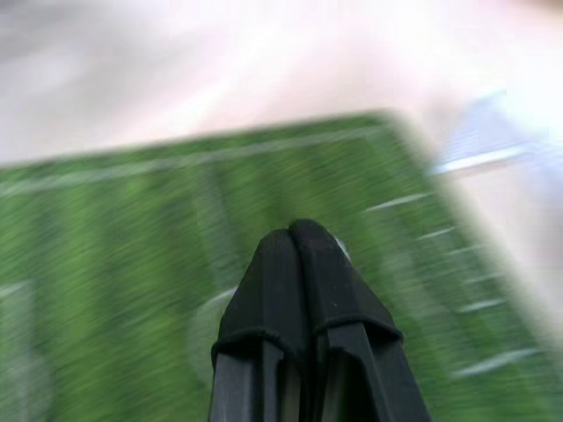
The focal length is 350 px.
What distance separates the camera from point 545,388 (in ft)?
0.408

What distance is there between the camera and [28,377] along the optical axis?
0.359ft

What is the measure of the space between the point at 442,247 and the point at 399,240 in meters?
0.019

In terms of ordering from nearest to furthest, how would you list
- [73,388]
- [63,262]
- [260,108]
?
[73,388] < [63,262] < [260,108]

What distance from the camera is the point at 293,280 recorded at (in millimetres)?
68

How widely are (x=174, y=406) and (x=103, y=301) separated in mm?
45

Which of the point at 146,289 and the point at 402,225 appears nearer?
the point at 146,289

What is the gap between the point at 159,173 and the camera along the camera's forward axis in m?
0.161

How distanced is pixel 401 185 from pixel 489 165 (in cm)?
5.7

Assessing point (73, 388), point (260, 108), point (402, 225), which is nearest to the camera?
point (73, 388)

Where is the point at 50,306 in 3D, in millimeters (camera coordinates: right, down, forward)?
(-80, 34, 122)

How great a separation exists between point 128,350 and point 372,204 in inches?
4.64

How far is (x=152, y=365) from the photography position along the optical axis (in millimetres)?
115

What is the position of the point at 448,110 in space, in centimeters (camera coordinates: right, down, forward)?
(10.5, -6.1, 21.2)

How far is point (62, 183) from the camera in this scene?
5.96 inches

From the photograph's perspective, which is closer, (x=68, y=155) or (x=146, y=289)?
(x=146, y=289)

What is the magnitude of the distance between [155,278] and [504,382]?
0.134m

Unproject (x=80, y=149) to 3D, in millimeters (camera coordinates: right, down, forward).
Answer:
(-95, -30, 167)

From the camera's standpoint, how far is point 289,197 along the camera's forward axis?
16.2cm

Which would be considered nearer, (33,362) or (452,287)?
(33,362)

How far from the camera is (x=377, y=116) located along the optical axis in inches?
7.94

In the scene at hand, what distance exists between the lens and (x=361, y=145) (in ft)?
0.611

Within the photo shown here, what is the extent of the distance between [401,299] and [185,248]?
89mm
